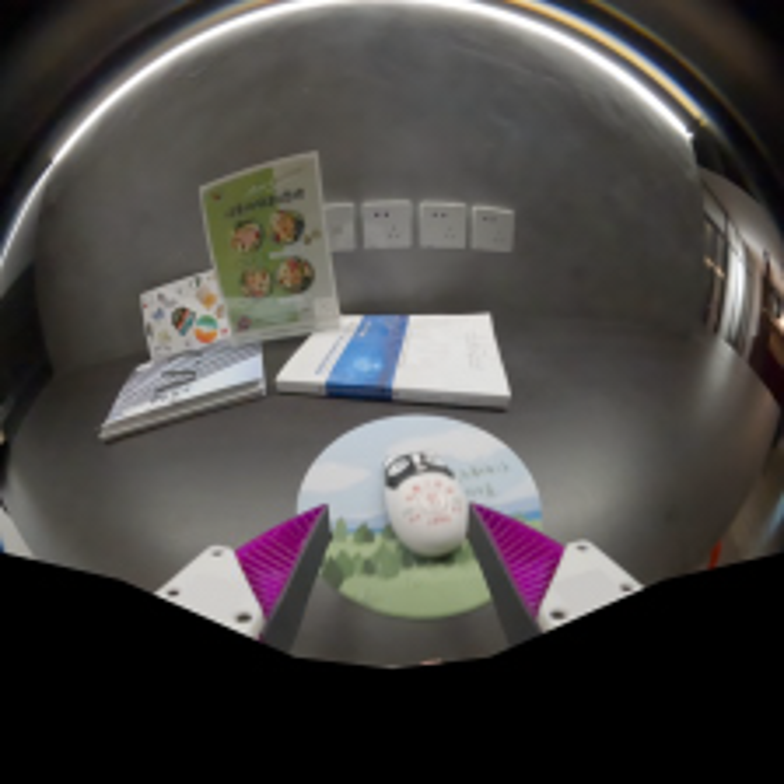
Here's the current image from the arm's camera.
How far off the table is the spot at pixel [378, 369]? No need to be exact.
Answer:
1 inch.
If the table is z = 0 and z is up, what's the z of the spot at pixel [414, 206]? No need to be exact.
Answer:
9 inches.
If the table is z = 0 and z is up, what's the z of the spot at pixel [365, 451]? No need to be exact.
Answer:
0 inches.
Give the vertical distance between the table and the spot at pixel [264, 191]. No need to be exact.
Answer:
11 inches.
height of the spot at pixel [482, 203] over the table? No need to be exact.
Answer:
10 inches.
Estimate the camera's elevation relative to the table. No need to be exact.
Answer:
9 inches.
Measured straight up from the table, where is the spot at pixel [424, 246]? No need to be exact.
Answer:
6 inches.
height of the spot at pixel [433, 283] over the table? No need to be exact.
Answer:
3 inches.
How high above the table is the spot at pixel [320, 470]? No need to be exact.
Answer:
0 inches.
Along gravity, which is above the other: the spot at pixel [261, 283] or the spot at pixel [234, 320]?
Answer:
The spot at pixel [261, 283].
